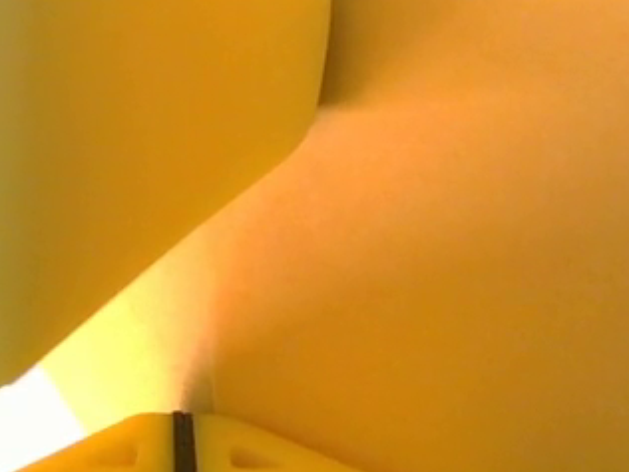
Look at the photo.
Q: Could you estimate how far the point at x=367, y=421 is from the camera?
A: 3.1 inches.
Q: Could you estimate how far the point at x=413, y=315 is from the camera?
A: 2.9 inches.
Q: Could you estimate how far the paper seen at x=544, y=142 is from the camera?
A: 2.4 inches.
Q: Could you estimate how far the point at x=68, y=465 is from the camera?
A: 3.0 inches.
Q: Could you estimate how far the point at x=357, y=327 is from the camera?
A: 3.0 inches.
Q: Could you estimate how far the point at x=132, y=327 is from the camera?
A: 3.7 inches.
